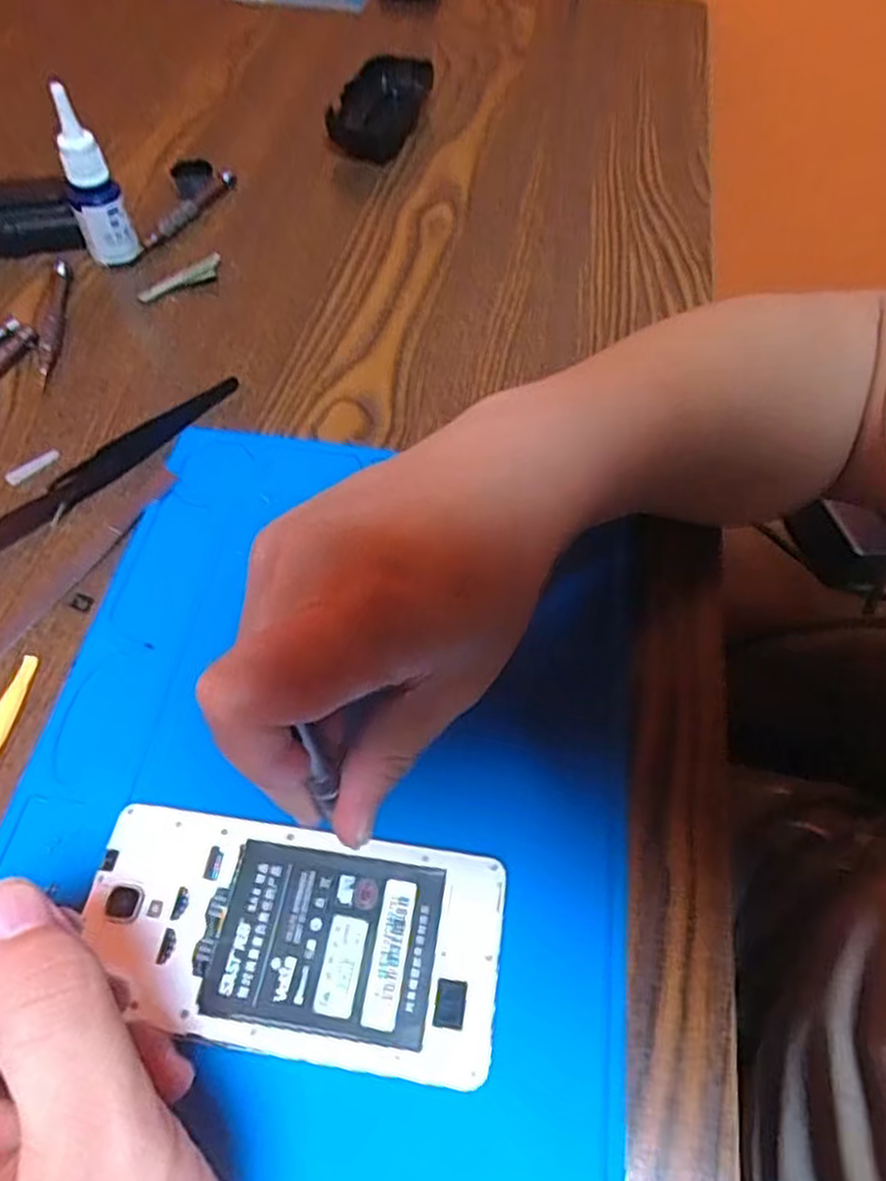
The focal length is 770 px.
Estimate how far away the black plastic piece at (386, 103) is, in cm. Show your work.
Edge pixels: (413, 57), (349, 157)
True size across the view: about 8.7 cm
Apparent size = sqrt((413 - 349)^2 + (157 - 57)^2) = 119 px
Distance = focal length * true size / apparent size = 770 * 8.7 / 119 = 56.3 cm
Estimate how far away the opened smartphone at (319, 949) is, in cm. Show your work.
Edge pixels: (82, 914), (498, 978)
True size across the view: about 14.2 cm
Apparent size = sqrt((498 - 82)^2 + (978 - 914)^2) = 421 px
Distance = focal length * true size / apparent size = 770 * 14.2 / 421 = 26.0 cm
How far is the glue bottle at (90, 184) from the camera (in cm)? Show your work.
Edge pixels: (53, 79), (122, 267)
True size across the view: about 11.4 cm
Apparent size = sqrt((122 - 53)^2 + (267 - 79)^2) = 200 px
Distance = focal length * true size / apparent size = 770 * 11.4 / 200 = 43.9 cm
